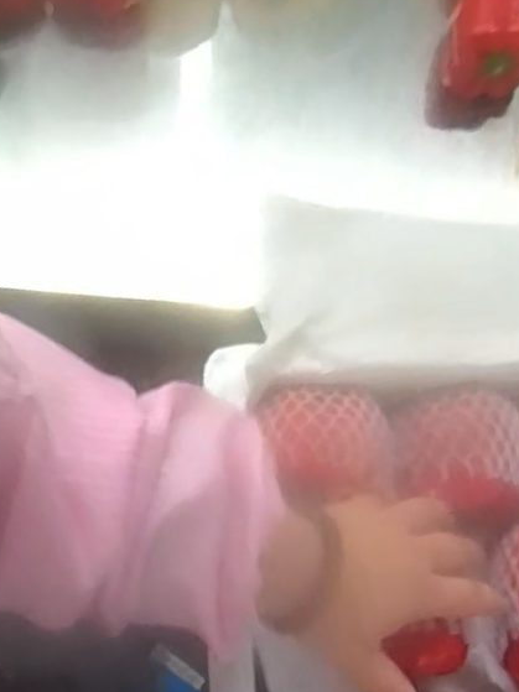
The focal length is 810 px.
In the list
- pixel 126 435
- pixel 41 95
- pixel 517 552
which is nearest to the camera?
pixel 126 435

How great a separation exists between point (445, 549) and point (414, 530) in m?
0.02

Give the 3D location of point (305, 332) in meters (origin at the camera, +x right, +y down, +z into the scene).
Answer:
(0.029, -0.007, 0.527)

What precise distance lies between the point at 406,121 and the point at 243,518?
0.46 meters

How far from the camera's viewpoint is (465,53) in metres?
0.68

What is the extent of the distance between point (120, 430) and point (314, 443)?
19.8 centimetres

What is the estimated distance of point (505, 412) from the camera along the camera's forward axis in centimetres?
53.3

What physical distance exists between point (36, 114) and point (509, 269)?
41.1 centimetres

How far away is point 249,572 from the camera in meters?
0.35

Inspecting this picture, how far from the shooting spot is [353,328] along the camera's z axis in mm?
543

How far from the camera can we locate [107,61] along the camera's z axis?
2.393 ft

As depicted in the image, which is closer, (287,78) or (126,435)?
(126,435)

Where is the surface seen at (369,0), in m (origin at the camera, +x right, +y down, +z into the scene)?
(0.093, -0.293, 0.760)

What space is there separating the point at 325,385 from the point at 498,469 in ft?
0.40

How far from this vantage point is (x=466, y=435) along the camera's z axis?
0.52m

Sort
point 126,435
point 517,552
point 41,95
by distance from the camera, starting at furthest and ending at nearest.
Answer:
point 41,95 → point 517,552 → point 126,435

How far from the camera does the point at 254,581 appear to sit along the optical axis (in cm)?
35.3

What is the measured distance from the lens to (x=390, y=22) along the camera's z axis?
0.75 m

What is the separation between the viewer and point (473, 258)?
24.81 inches

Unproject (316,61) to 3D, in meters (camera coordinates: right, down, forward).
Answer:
(0.046, -0.237, 0.736)

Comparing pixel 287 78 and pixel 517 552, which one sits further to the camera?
pixel 287 78

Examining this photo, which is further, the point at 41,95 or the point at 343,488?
the point at 41,95
